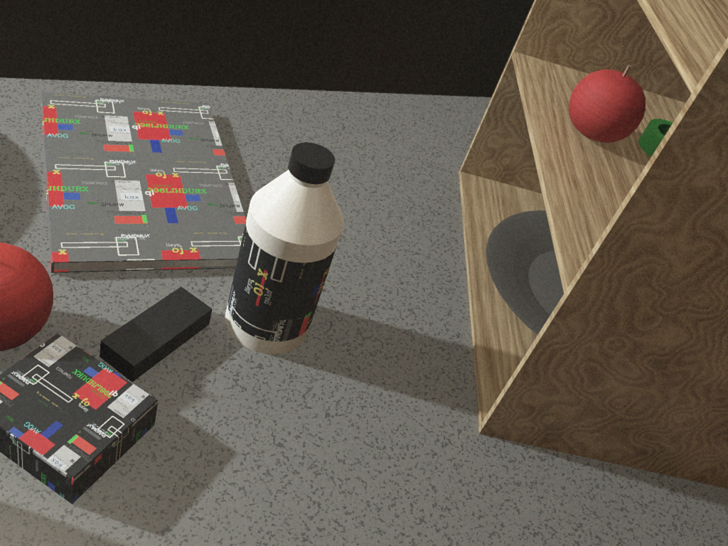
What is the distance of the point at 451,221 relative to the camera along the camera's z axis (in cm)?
79.0

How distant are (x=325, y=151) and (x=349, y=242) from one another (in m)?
0.212

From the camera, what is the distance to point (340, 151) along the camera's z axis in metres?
0.828

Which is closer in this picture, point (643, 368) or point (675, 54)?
point (675, 54)

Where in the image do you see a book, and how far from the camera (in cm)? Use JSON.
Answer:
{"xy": [137, 185], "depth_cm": 67.3}

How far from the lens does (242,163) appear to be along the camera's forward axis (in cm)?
76.2

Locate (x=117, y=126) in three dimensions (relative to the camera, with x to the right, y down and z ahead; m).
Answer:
(-0.241, -0.143, 0.729)

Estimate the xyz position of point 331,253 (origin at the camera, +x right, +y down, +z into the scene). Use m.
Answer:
(-0.023, -0.014, 0.541)

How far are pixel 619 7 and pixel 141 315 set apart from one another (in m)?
0.532

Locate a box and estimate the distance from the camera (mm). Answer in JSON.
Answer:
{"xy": [70, 416], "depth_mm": 468}

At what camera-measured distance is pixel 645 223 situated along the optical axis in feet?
1.462

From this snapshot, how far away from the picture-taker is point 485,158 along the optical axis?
0.844 metres

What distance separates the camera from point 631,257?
463 mm

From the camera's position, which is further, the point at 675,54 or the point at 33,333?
the point at 33,333

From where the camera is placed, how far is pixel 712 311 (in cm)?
49.0

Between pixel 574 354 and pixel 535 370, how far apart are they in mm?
30

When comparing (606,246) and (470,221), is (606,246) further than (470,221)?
No

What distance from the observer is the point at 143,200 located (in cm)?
66.1

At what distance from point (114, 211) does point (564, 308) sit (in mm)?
384
